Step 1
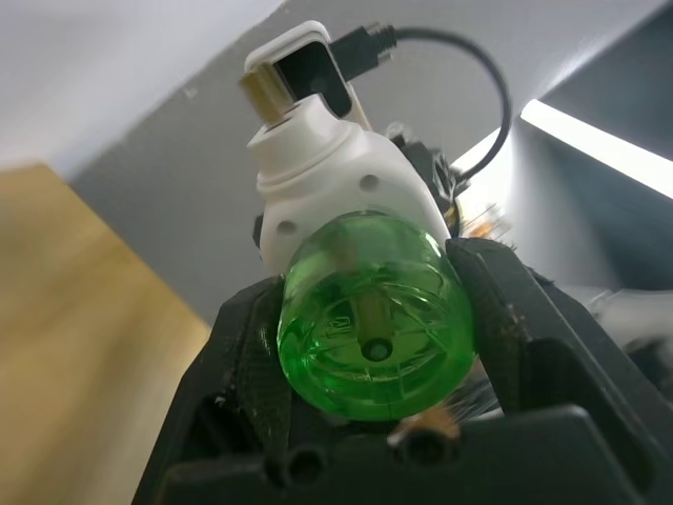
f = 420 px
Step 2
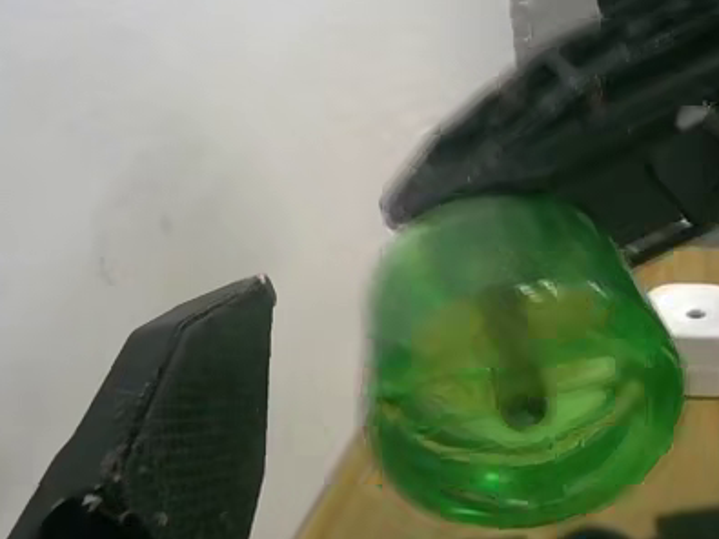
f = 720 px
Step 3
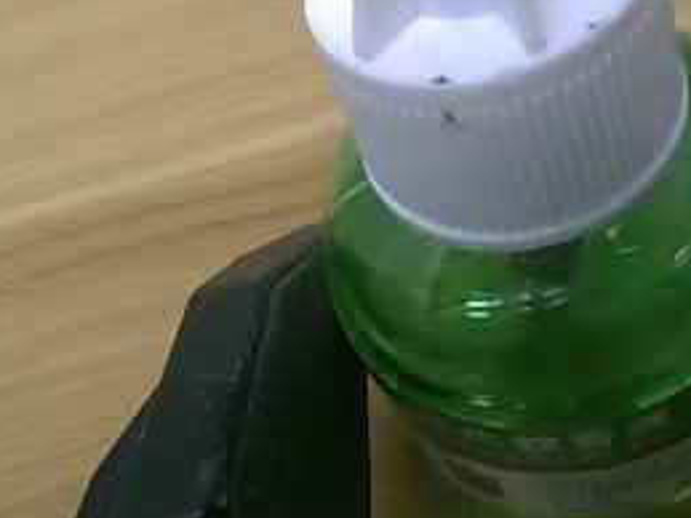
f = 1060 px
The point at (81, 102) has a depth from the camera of 0.158 m.
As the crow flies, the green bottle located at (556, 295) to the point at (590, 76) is 0.019 m.
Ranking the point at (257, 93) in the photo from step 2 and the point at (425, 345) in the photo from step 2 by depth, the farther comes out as the point at (257, 93) in the photo from step 2.
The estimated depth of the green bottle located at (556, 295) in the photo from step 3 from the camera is 0.077 m.
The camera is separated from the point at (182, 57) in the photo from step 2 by 0.288 m.
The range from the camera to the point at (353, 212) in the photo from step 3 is 0.085 m.
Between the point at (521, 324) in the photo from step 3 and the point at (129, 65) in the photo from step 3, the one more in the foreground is the point at (521, 324) in the photo from step 3.
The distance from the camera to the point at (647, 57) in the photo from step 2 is 0.104 m.
